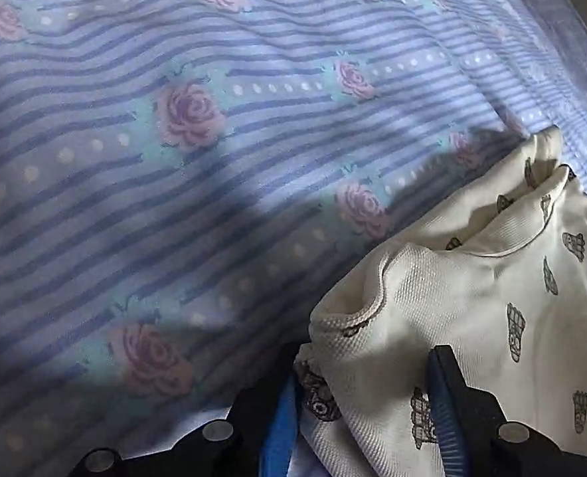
camera range to the surface at (250, 434): 74 mm
the surface at (437, 173)/the surface at (105, 327) farther from lens: The surface at (437, 173)
depth to the surface at (413, 351): 108 mm
depth reading for the surface at (548, 20): 884 mm
closest to lens, the surface at (228, 260) or the surface at (399, 62): The surface at (228, 260)
